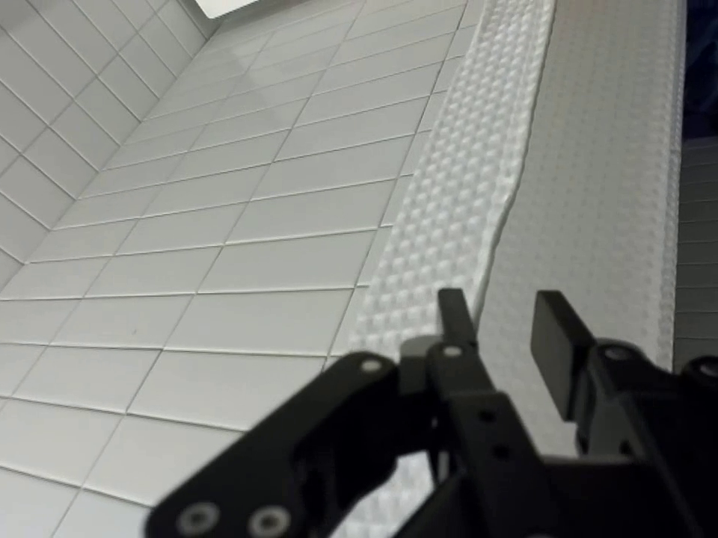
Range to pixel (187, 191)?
84.6 cm
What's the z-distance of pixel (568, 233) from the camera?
28.4 cm
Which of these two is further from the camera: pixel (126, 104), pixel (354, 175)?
pixel (126, 104)
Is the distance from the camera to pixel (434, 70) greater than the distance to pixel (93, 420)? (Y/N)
Y
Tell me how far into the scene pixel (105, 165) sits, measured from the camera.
108.4 cm
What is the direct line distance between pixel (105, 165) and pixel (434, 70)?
68.4 cm
